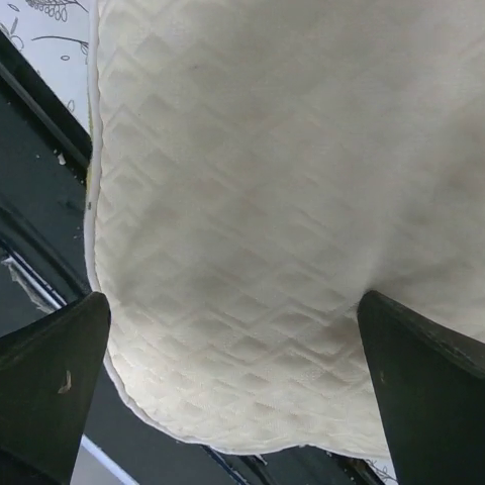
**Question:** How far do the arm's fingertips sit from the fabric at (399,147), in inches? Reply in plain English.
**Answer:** Measured at the fingertips, my distance to the fabric at (399,147) is 2.8 inches.

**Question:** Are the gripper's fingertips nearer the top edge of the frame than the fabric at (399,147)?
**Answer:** No.

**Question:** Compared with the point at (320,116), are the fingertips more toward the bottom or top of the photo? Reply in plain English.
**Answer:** The fingertips are closer to the bottom edge than the point at (320,116).

